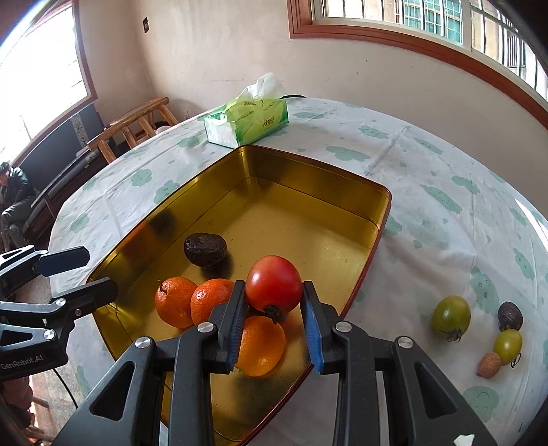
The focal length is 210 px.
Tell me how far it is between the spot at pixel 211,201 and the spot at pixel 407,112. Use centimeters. approx 81.0 centimeters
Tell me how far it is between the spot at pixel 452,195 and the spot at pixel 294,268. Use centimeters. approx 28.5 centimeters
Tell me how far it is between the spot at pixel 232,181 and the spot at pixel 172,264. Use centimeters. approx 11.9 centimeters
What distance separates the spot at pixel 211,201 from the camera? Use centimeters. Looks like 23.2 centimeters.
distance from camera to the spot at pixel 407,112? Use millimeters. Close to 588 millimeters.
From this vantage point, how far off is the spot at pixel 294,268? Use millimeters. Looks like 113 millimeters.
